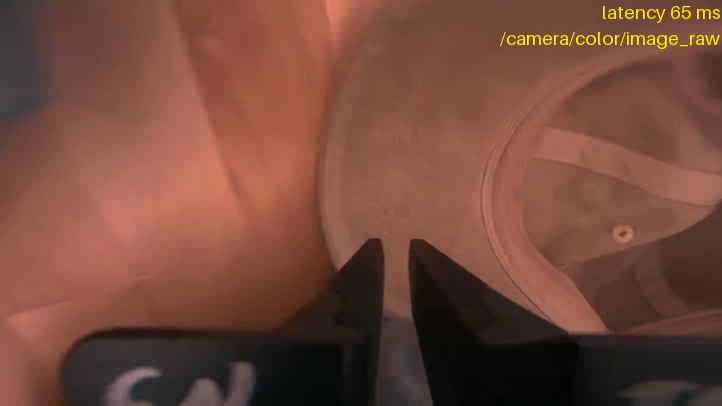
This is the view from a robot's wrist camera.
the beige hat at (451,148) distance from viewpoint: 14.4 cm.
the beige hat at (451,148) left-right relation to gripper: Right.
